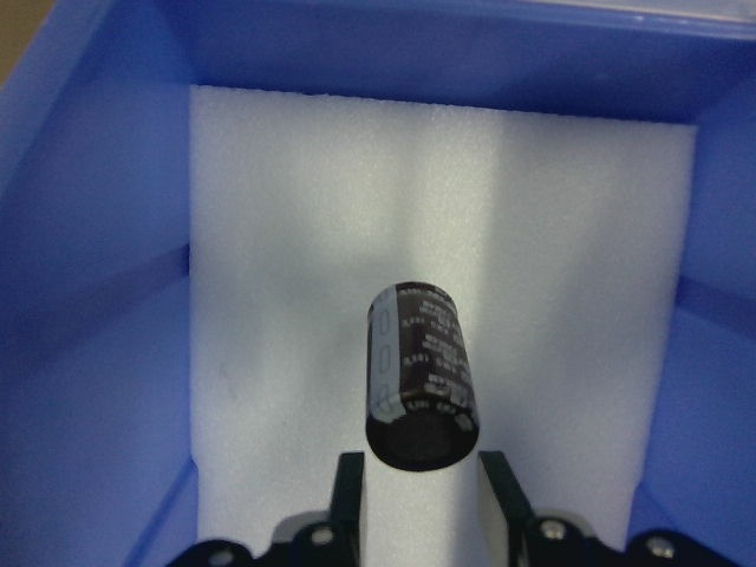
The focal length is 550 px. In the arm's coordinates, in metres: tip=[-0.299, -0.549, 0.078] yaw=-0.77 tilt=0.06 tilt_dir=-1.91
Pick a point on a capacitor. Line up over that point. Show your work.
Capacitor: at (421, 425)
Where the gripper would land: (408, 413)
Gap right in the picture: about -0.002 m
Gap up in the picture: about 0.026 m (measured in the arm's xy plane; from this camera angle, the point appears below the landing spot)
Picture right, in the arm's axes = (cos(yaw), sin(yaw)) = (cos(-0.77), sin(-0.77)) = (0.718, -0.696)
Picture up, in the arm's axes = (-sin(yaw), cos(yaw)) = (0.696, 0.718)
Move = gap right * picture right + gap up * picture up = -0.002 * (0.718, -0.696) + 0.026 * (0.696, 0.718) = (0.017, 0.020) m
Target = tip + move = (-0.299, -0.549) + (0.017, 0.020) = (-0.282, -0.529) m
Length of the move = sqrt(0.017^2 + 0.020^2) = 0.026 m
Lined up already (within 0.02 m)? 0.026 >= 0.02, so no
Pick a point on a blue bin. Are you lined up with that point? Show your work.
Blue bin: at (98, 477)
Where the gripper would land: (408, 413)
Gap right in the picture: about -0.088 m
Gap up in the picture: about 0.010 m (measured in the arm's xy plane; from this camera angle, the point appears below the landing spot)
Picture right, in the arm's axes = (cos(yaw), sin(yaw)) = (cos(-0.77), sin(-0.77)) = (0.718, -0.696)
Picture up, in the arm's axes = (-sin(yaw), cos(yaw)) = (0.696, 0.718)
Move = gap right * picture right + gap up * picture up = -0.088 * (0.718, -0.696) + 0.010 * (0.696, 0.718) = (-0.056, 0.068) m
Target = tip + move = (-0.299, -0.549) + (-0.056, 0.068) = (-0.355, -0.481) m
Length of the move = sqrt((-0.056)^2 + 0.068^2) = 0.088 m
Lined up (within 0.02 m)? 0.088 >= 0.02, so no
